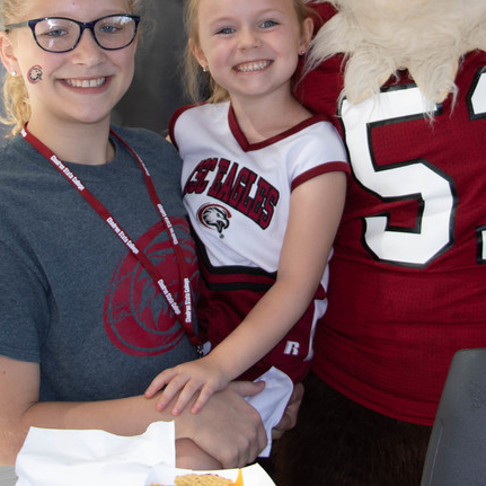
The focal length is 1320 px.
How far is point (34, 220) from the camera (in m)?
1.498
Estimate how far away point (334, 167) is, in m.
1.671
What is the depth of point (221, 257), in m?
1.712
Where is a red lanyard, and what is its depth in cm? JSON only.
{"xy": [126, 239], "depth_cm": 155.7}
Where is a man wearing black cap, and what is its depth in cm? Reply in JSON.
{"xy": [161, 25], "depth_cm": 306.0}
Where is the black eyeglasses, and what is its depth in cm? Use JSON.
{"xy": [74, 32], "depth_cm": 157.8}
